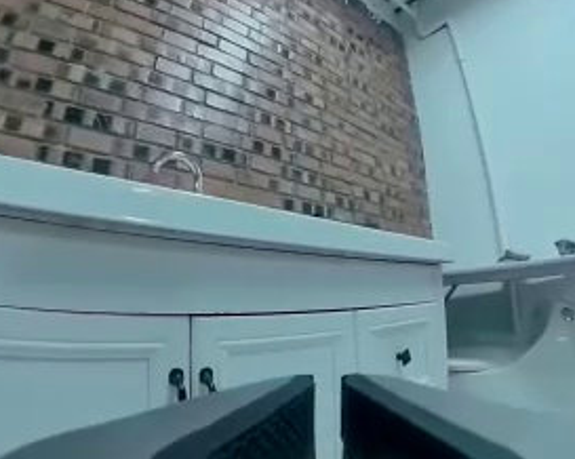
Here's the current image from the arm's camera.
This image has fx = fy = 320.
Operator: Find any handles and give the pixel. Don't guess: give 'absent' if it isn't shown.
Robot: 177,377
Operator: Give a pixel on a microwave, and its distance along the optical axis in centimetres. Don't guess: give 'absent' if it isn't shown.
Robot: absent
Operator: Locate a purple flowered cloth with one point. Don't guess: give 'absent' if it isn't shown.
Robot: absent
Operator: distance camera the point at 493,306
In centimetres, please. Answer in a sentence.
Robot: The z-distance from the camera to the point at 493,306 is 134.2 cm.
